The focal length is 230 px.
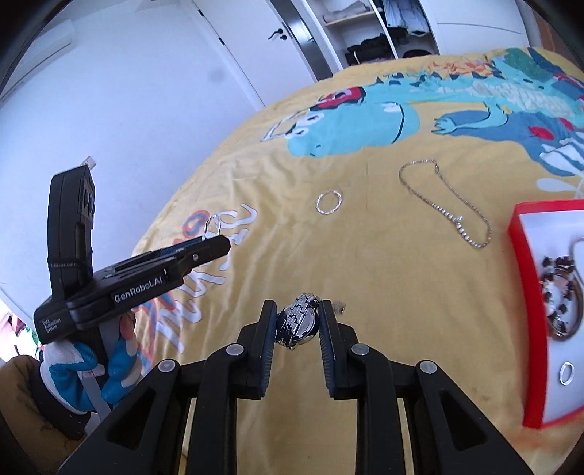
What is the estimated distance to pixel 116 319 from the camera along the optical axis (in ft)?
0.404

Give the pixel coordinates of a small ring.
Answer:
(566, 372)

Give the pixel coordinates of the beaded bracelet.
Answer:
(556, 288)

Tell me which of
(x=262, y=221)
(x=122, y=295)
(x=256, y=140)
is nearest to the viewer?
(x=122, y=295)

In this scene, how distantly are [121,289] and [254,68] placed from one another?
2.273 meters

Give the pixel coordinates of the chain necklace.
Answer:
[448,204]

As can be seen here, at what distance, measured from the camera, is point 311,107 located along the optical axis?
656 mm

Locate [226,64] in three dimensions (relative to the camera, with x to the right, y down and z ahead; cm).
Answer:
(-70.6, -186.2, 161.7)

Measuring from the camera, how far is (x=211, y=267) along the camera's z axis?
1.132 ft

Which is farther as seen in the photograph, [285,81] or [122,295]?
[285,81]

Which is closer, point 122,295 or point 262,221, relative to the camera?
point 122,295

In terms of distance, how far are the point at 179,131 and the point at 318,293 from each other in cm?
180.9

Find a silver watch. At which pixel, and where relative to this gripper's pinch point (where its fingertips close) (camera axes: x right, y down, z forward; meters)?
(298,323), offset (-0.001, -0.001, -0.024)

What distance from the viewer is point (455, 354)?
136 mm

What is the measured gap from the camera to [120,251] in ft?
3.845

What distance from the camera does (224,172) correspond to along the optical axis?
23.40 inches

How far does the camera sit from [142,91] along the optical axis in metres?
1.078

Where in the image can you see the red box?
(525, 263)

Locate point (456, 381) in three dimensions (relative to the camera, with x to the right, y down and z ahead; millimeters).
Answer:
(126, 105, 122)

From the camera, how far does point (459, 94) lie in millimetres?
337

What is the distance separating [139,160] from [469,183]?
68.80 inches

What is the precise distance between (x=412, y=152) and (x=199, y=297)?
15.74 inches
